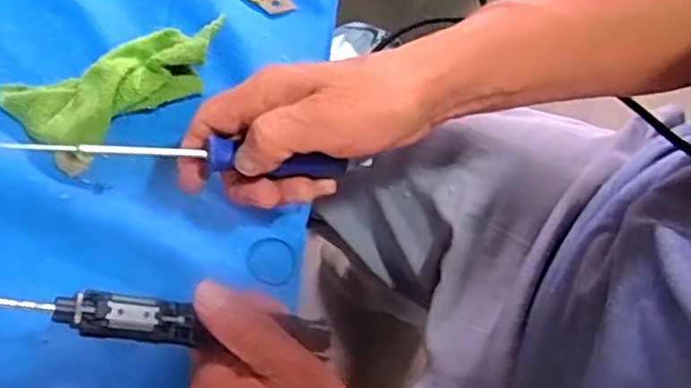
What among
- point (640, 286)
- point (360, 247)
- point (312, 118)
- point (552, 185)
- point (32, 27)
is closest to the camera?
point (312, 118)

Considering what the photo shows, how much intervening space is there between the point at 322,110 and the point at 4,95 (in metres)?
0.235

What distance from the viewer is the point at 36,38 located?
1.442 feet

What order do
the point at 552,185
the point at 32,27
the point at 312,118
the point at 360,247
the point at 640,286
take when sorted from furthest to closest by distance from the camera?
the point at 360,247 → the point at 552,185 → the point at 32,27 → the point at 640,286 → the point at 312,118

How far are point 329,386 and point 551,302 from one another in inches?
8.21

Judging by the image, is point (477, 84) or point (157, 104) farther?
point (157, 104)

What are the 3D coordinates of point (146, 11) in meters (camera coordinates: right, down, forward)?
(-0.135, -0.124, 0.448)

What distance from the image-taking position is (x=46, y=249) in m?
0.406

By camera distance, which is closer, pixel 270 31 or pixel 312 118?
pixel 312 118

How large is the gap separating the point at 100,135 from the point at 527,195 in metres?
0.310

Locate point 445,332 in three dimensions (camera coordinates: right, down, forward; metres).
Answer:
(0.074, 0.103, 0.529)

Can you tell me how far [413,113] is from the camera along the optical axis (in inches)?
12.92

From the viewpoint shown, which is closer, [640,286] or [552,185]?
[640,286]

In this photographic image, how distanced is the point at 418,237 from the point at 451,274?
49 mm

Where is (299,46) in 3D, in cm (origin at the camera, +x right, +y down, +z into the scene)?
(-3.1, -9.8, 44.4)

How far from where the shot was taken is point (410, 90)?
0.330m

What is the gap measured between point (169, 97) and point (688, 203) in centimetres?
32.5

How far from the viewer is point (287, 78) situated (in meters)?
0.324

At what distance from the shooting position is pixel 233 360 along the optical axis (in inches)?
13.15

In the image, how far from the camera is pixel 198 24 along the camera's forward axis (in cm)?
44.7

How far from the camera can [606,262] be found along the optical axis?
0.438 metres

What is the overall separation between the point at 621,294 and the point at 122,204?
29.9 centimetres

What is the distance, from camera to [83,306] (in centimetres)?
30.7
